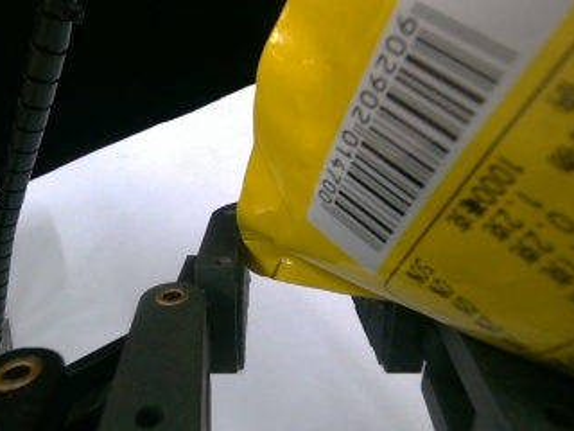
How far does the point at (352,182) sit from the point at (180,189)? (in cm) A rough figure will do.
Answer: 30
Who's farther from the camera here, the point at (212,124) or the point at (400,153)?
Answer: point at (212,124)
distance the point at (106,196) and the point at (400,153)
(in cm) A rough figure will do.
Answer: 34
Give me the depth of the point at (180,189). (in cm) A rough figure will do.
Answer: 34
